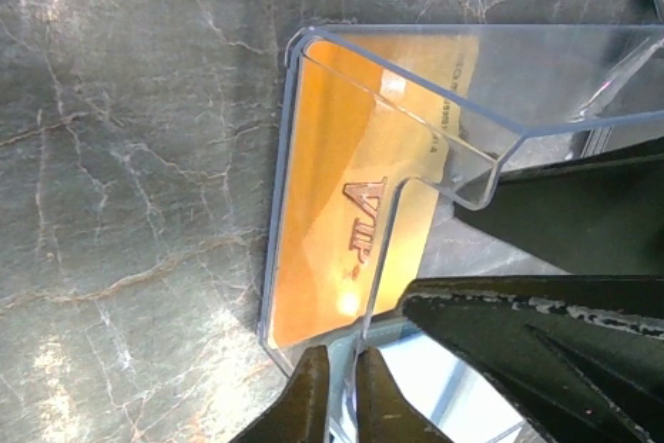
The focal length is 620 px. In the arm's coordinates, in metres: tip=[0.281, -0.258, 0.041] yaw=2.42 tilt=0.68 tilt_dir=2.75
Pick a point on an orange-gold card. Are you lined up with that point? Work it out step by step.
Orange-gold card: at (365, 147)
Spot straight below the gripper: (264, 287)
Offset right in the picture ≈ 0.033 m
Offset up in the picture ≈ 0.034 m
Picture right, in the arm's axes = (cos(yaw), sin(yaw)) = (cos(2.42), sin(2.42)) = (-0.751, 0.661)
Picture up, in the arm's axes = (-sin(yaw), cos(yaw)) = (-0.661, -0.751)
Move = offset right * picture right + offset up * picture up = 0.033 * (-0.751, 0.661) + 0.034 * (-0.661, -0.751) = (-0.047, -0.004) m
Goal = tip + move = (0.281, -0.258) + (-0.047, -0.004) = (0.234, -0.262) m
Length of the move = sqrt((-0.047)^2 + (-0.004)^2) = 0.047 m
Lined up (within 0.02 m)? 0.047 >= 0.02, so no
